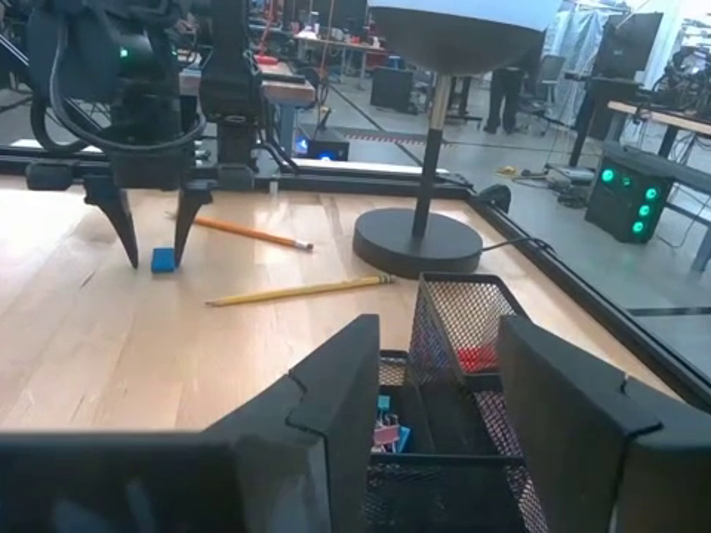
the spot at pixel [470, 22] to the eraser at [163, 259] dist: 0.4 m
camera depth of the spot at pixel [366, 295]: 0.5 m
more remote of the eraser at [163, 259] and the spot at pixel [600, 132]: the spot at pixel [600, 132]
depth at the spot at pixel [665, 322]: 2.1 m
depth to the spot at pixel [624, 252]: 2.8 m
